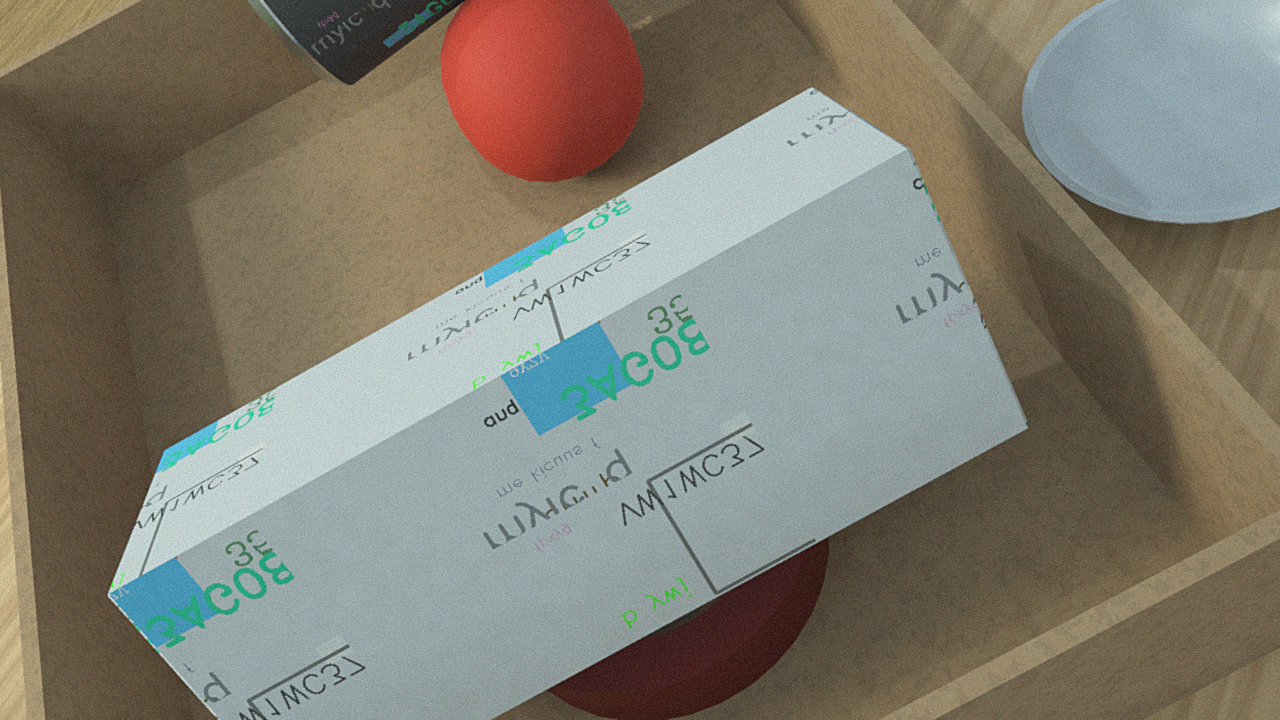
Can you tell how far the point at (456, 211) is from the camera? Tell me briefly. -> Roughly 48.7 cm.
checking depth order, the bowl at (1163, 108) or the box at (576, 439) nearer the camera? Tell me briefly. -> That's the box.
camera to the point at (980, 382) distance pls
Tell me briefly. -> It's 29.3 cm away.
